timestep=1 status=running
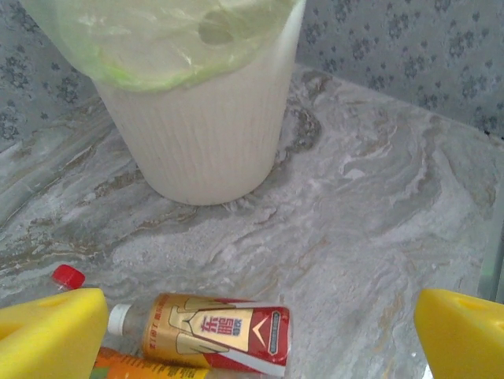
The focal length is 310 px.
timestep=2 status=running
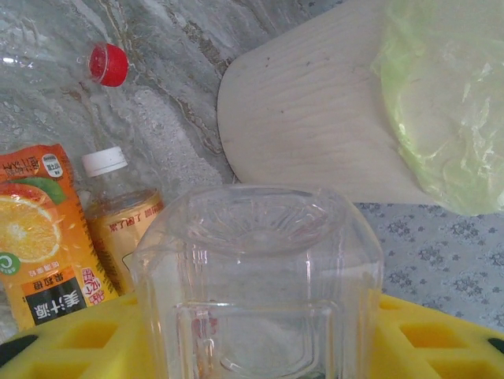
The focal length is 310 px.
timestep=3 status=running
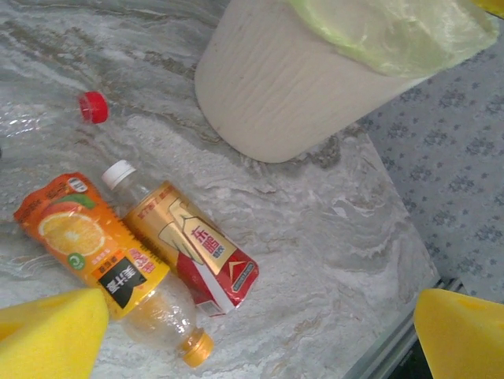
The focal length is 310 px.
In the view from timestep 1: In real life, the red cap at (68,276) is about 3.4 cm long.
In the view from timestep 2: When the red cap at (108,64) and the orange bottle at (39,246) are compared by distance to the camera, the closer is the orange bottle.
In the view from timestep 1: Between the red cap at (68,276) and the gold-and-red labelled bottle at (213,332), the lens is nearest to the gold-and-red labelled bottle.
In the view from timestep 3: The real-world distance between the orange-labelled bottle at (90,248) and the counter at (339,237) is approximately 38.4 cm.
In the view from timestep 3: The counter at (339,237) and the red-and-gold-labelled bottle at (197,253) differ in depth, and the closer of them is the red-and-gold-labelled bottle.
